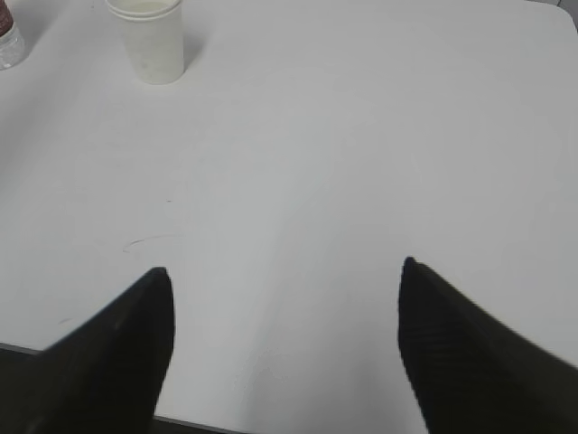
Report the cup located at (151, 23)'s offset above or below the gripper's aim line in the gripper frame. Move the gripper 5.2 cm up.
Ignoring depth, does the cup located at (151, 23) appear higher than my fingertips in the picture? Yes.
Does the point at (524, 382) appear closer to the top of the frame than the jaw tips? No.
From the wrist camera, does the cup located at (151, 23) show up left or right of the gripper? I'm going with left.
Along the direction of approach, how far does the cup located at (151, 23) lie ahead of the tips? 35.0 cm more.
